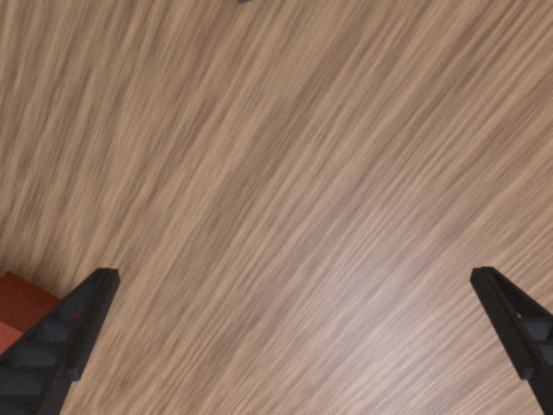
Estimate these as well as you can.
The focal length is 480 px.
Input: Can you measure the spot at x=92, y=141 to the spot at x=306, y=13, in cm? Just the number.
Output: 8.6
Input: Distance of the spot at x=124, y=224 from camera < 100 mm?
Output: no
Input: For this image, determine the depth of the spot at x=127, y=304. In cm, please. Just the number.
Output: 21.4
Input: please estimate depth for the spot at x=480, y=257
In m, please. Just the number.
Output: 0.200
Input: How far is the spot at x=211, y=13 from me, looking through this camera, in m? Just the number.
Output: 0.147
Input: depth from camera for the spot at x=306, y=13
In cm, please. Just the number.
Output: 14.7
